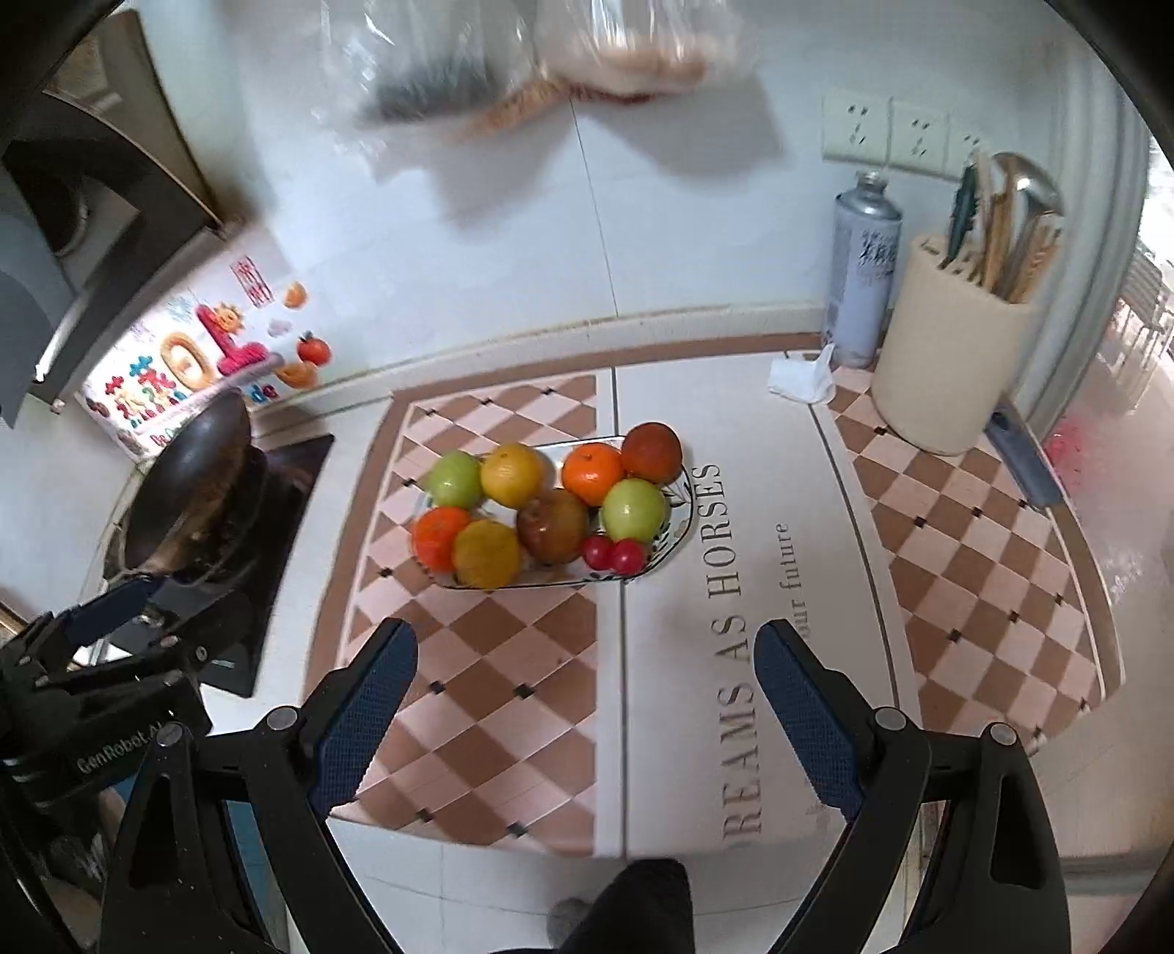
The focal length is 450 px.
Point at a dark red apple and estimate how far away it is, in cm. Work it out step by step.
Pixel: (552, 525)
Opposite edges: (532, 499), (579, 555)
Span in the image = sqrt((579 - 532)^2 + (555 - 499)^2) = 73 px
Real span ≈ 6.1 cm
Depth = focal length * real span / span in the image = 450 * 6.1 / 73 = 37.6 cm
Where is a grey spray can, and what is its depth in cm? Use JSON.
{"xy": [866, 267], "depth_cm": 36.9}
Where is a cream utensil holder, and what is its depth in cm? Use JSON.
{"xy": [946, 352], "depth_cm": 30.4}
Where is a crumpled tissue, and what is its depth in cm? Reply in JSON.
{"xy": [803, 378], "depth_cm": 46.8}
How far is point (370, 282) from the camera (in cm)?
48.2
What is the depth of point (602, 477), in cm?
39.7
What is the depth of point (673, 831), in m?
0.260
